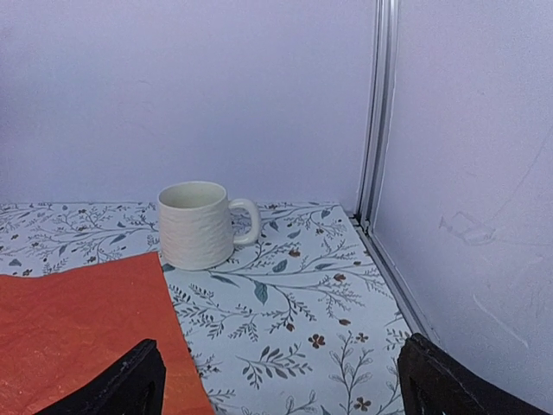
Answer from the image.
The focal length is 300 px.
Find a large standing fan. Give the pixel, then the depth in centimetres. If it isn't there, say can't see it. can't see it
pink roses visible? nope
Estimate the camera's range to the point at (x=447, y=155). Answer in centimetres. Roughly is fine. Reply in plain English. The distance from the camera to the point at (x=447, y=155) is 31 cm.
